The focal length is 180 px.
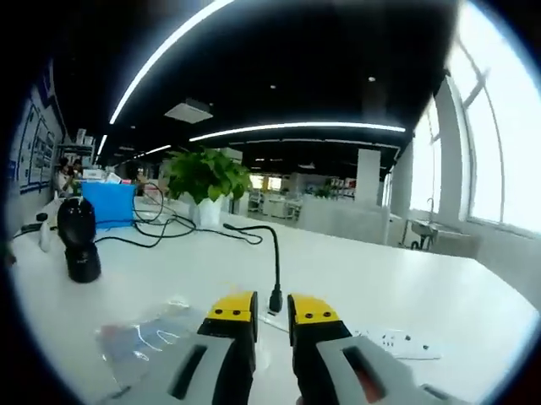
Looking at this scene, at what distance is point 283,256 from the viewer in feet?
1.538

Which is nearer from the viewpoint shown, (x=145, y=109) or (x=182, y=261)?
(x=182, y=261)

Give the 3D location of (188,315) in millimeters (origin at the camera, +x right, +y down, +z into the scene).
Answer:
(-120, 138, 180)

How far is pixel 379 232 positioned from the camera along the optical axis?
738mm

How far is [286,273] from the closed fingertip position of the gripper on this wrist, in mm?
253

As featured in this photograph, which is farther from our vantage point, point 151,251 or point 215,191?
point 215,191

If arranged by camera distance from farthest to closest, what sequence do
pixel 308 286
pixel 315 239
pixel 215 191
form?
pixel 315 239 → pixel 215 191 → pixel 308 286

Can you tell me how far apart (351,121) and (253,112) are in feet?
7.064

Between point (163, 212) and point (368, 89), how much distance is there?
3.148 metres

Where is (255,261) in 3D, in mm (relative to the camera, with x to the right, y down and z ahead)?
(-61, 127, 411)

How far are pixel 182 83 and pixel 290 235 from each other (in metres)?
3.422

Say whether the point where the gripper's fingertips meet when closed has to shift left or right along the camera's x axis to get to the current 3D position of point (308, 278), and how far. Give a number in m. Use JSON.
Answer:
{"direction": "right", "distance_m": 0.047}

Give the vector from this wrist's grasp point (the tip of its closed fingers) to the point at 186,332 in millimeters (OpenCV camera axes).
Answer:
(-114, 80, 12)

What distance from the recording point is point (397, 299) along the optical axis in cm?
25.9

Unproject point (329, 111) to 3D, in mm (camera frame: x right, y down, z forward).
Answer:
(977, -1977, 3185)

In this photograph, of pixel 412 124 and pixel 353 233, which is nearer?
pixel 353 233

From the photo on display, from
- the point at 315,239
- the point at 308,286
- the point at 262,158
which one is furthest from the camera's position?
the point at 262,158

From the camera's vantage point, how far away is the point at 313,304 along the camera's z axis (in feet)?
0.295

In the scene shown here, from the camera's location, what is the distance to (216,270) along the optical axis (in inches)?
13.19

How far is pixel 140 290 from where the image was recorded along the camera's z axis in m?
0.195

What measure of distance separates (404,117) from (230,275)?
3.916 metres

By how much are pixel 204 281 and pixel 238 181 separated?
1.445 feet

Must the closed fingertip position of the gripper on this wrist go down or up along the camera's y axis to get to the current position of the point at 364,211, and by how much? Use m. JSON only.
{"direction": "up", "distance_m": 0.042}

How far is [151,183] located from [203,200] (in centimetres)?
68.2

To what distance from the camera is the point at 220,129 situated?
172.18 inches

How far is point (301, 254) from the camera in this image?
0.501 metres

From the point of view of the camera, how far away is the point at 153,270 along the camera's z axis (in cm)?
26.7
